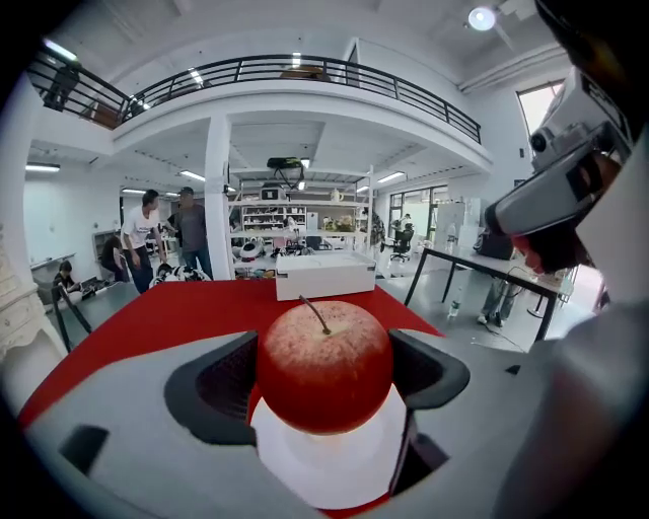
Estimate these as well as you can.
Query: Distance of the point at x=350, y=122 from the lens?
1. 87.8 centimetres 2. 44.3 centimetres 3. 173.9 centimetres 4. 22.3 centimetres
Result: 3.
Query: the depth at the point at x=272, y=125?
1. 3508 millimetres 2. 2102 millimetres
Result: 2.
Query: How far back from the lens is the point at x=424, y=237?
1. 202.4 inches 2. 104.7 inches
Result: 1.
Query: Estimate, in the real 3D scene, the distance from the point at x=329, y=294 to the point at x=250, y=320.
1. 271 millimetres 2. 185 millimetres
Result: 2.
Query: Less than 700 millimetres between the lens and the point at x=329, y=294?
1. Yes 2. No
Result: 1.
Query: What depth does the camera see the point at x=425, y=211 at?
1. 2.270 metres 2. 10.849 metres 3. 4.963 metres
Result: 3.
